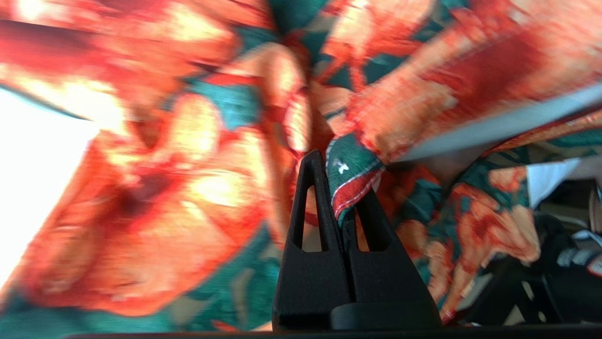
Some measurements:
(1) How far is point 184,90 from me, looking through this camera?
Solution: Looking through the camera, point 184,90 is about 15.3 centimetres away.
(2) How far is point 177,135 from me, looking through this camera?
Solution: Looking through the camera, point 177,135 is about 15.2 centimetres away.
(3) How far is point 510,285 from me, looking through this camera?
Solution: Looking through the camera, point 510,285 is about 34.9 centimetres away.
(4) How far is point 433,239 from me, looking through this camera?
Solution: Looking through the camera, point 433,239 is about 26.2 centimetres away.
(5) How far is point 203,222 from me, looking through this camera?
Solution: Looking through the camera, point 203,222 is about 15.4 centimetres away.
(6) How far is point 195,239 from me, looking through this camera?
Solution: Looking through the camera, point 195,239 is about 15.2 centimetres away.
